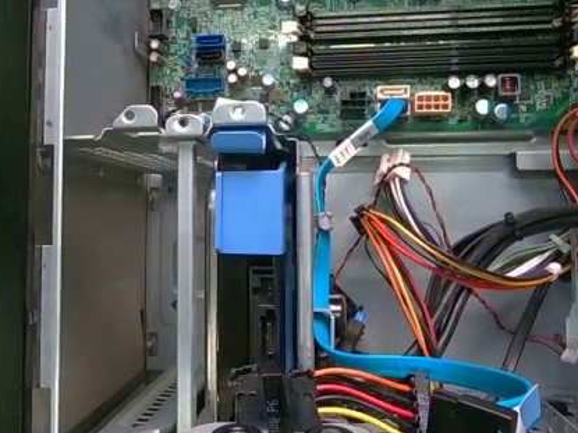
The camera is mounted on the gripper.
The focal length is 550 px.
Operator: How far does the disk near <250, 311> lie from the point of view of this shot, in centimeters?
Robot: 17.9 centimeters or so.
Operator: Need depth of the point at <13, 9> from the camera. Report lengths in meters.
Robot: The depth is 0.163 meters.
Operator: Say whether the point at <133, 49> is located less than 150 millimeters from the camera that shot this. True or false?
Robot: False.
